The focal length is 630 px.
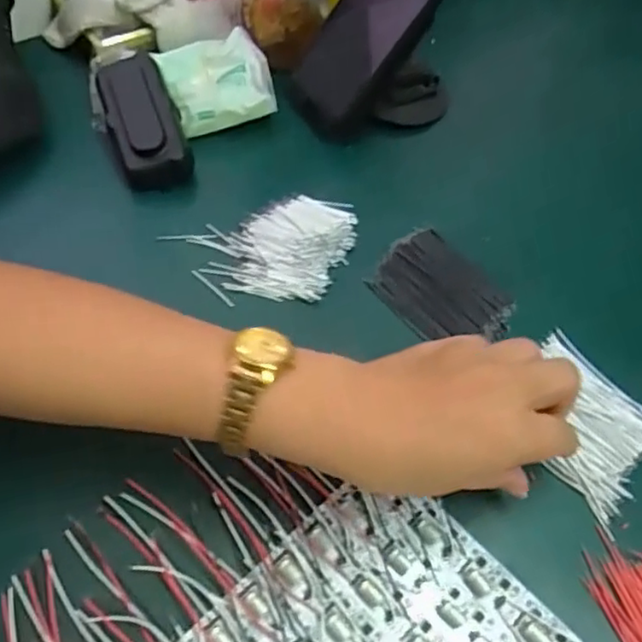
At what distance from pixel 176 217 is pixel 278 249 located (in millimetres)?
92

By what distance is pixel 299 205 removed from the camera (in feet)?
1.482

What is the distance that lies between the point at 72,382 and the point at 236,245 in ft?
0.597

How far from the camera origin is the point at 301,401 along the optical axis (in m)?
0.280

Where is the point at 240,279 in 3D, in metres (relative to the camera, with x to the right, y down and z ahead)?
(-0.054, -0.028, 0.421)

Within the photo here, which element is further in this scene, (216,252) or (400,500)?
(216,252)

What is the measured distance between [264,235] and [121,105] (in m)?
0.150

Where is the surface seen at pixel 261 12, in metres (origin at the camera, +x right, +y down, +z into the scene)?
(-0.048, -0.248, 0.508)

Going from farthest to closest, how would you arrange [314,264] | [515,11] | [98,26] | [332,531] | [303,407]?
[515,11]
[98,26]
[314,264]
[332,531]
[303,407]

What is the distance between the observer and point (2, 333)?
0.281m

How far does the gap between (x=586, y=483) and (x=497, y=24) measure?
634mm

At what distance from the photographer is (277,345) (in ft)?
0.943

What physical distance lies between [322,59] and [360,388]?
316 millimetres

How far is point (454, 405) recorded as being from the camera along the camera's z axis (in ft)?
0.926

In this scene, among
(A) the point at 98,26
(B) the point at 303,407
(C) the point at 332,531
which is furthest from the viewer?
(A) the point at 98,26

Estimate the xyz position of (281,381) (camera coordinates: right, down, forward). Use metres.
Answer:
(-0.017, 0.026, 0.278)

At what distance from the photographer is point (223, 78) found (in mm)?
488

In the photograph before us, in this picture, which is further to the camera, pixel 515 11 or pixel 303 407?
pixel 515 11

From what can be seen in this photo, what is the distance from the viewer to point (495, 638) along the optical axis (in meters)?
0.310

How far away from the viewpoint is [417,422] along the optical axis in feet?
0.916

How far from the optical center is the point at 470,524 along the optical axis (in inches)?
13.47

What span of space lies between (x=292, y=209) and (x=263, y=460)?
18.3cm
